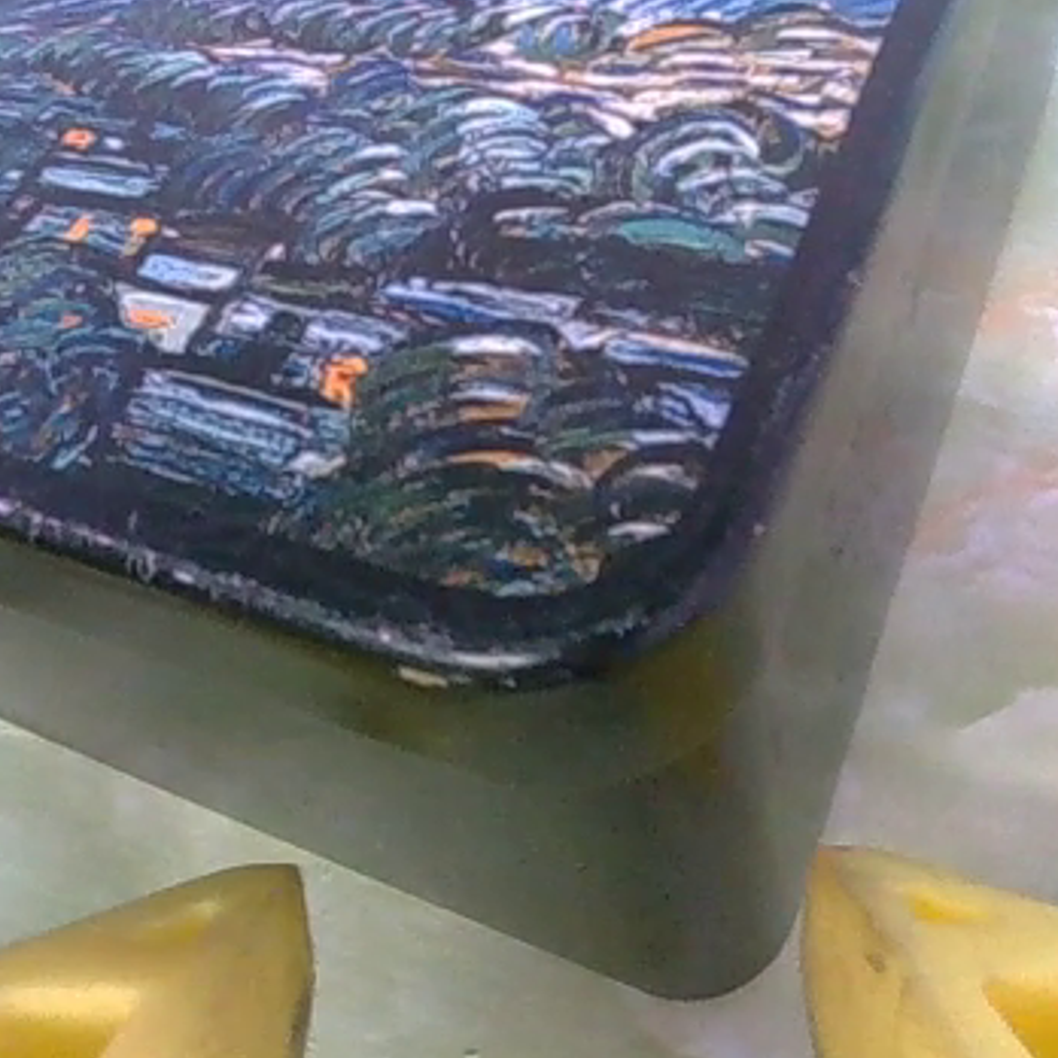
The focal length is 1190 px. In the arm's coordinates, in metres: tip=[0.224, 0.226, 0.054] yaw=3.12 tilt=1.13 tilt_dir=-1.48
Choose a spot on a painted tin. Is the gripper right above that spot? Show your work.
Painted tin: pixel (314, 177)
Going straight down, the gripper lands at: (556, 916)
Offset right in the image ≈ -0.008 m
Offset up in the image ≈ 0.042 m
Image right, in the arm's axes = (cos(yaw), sin(yaw)) = (cos(3.12), sin(3.12)) = (-1.000, 0.022)
Image up, in the arm's axes = (-sin(yaw), cos(yaw)) = (-0.022, -1.000)
Move = offset right × image right + offset up × image up = -0.008 × (-1.000, 0.022) + 0.042 × (-0.022, -1.000) = (0.007, -0.042) m
New position = tip + move = (0.224, 0.226) + (0.007, -0.042) = (0.231, 0.184) m
Distance to move = √(0.007² + (-0.042)²) = 0.043 m
Lined up (within 0.02 m)? 0.043 ≥ 0.02, so no
